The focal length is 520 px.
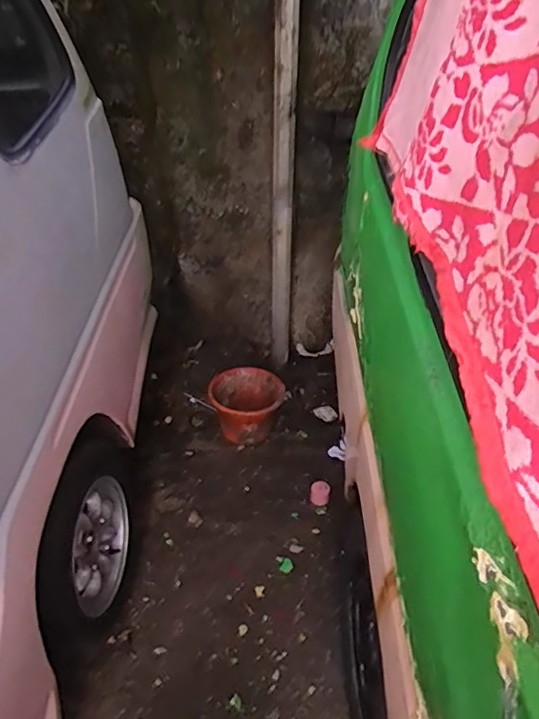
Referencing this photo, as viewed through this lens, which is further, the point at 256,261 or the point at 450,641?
the point at 256,261

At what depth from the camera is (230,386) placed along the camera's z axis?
1.951 meters

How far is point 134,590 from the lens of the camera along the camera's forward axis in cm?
145.7

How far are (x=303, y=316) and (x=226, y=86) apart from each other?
929 millimetres

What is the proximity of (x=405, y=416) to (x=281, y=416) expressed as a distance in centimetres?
132.4

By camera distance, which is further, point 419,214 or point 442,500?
point 419,214

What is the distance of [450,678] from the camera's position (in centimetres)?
51.4

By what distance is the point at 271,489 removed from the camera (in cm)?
173.4

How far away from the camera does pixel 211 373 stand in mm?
2067

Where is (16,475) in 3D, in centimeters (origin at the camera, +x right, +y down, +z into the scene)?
(-42.4, 19.4, 86.4)

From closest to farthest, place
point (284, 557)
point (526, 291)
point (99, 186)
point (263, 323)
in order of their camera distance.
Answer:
point (526, 291) < point (99, 186) < point (284, 557) < point (263, 323)

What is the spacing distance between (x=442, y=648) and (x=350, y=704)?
0.856 meters

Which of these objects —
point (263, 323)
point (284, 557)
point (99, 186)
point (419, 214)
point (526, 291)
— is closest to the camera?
point (526, 291)

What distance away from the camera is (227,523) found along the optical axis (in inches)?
64.53

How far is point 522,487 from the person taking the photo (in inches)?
14.75

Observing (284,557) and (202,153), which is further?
(202,153)

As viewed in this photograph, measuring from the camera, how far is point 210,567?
153.2 cm

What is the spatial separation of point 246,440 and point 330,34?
4.376 feet

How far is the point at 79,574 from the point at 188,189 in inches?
50.09

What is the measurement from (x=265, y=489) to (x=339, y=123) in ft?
4.079

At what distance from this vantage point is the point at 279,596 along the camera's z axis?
1458 mm

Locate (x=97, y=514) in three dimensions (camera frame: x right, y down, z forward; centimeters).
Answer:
(-43.0, 38.6, 128.9)

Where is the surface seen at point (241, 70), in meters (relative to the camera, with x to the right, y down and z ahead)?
(-0.087, -0.890, 1.591)
